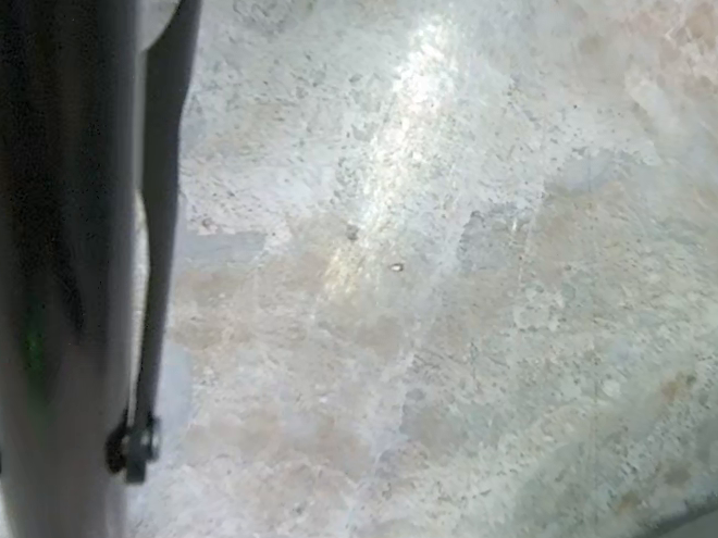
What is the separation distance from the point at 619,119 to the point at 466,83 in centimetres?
4.5

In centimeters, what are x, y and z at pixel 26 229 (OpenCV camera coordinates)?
(-2.8, -0.4, 7.3)

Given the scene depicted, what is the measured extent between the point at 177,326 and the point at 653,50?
13.7 centimetres

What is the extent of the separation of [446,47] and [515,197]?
3.9 centimetres

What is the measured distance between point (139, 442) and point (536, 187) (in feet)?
0.375

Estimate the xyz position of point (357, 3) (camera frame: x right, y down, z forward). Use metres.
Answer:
(0.001, -0.058, 0.172)

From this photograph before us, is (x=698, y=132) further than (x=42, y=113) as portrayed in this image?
Yes

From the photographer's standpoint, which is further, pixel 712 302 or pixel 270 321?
pixel 712 302

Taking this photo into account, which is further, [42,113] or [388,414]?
[388,414]

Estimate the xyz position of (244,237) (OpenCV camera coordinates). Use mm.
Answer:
(-23, -7, 173)

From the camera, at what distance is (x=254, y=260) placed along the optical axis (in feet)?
0.571

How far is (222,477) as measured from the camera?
17.7cm

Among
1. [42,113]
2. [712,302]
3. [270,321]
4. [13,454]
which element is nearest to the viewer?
[42,113]

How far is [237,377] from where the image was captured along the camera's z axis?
0.176 metres

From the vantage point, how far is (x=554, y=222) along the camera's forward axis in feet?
0.612

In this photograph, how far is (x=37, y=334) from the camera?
8.4 cm

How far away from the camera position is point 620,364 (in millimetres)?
195

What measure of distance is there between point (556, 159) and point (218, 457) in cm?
10.4

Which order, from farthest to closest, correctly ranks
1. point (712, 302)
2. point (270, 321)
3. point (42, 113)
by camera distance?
1. point (712, 302)
2. point (270, 321)
3. point (42, 113)

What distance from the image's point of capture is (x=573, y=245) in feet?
0.618

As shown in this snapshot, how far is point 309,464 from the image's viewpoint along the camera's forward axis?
0.593 ft

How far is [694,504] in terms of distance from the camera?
0.203 meters

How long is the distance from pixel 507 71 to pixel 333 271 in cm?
6.4
